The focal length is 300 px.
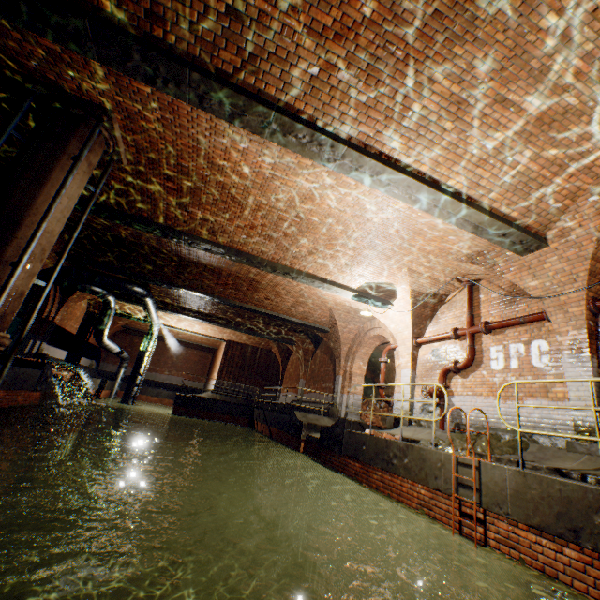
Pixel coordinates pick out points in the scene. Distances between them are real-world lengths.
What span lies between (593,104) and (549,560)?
240 inches

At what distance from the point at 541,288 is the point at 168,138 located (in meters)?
8.49

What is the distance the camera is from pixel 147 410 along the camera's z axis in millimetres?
26438

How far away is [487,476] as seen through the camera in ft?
15.9

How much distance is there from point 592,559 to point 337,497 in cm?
612

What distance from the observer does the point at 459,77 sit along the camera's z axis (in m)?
4.03

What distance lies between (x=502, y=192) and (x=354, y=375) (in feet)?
34.4

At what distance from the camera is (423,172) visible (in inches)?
207

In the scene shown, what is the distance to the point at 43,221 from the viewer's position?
15.6 ft

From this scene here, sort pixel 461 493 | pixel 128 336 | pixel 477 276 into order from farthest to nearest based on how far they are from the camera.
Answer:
1. pixel 128 336
2. pixel 477 276
3. pixel 461 493

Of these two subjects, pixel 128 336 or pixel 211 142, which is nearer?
pixel 211 142

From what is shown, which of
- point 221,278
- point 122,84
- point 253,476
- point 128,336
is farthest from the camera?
point 128,336

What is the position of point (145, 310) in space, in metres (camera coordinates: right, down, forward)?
(-10.36, 0.72, 20.16)

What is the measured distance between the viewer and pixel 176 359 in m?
30.4

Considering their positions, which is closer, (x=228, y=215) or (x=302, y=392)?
(x=228, y=215)

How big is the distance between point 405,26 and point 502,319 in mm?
7007

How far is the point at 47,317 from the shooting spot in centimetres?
1489

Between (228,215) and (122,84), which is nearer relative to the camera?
(122,84)

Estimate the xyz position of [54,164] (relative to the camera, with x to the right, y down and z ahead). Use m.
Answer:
(-4.21, -2.33, 5.16)

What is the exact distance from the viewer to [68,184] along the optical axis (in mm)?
5070

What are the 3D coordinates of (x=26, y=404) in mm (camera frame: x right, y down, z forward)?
(-9579, 3664, 10516)

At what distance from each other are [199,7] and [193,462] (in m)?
20.3

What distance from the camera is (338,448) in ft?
29.8
